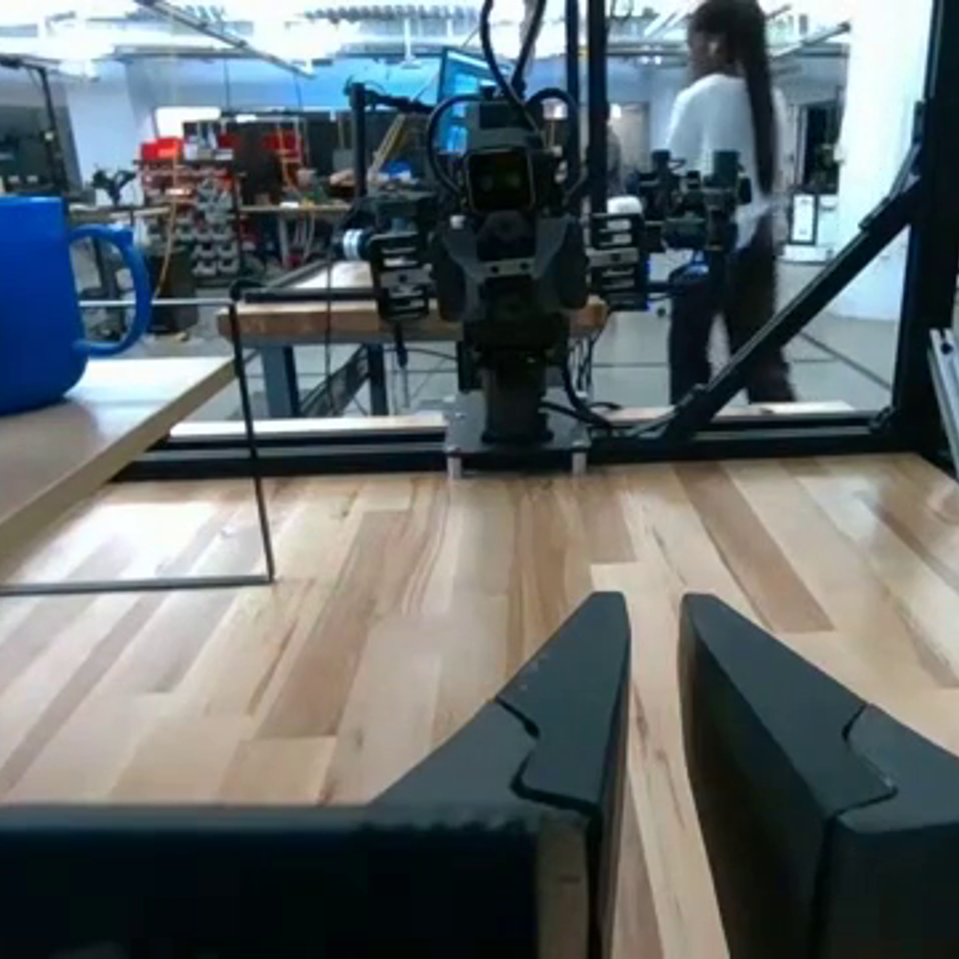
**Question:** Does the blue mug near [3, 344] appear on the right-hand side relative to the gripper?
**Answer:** no

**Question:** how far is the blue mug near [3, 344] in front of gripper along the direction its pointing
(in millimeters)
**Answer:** Close to 282 mm.

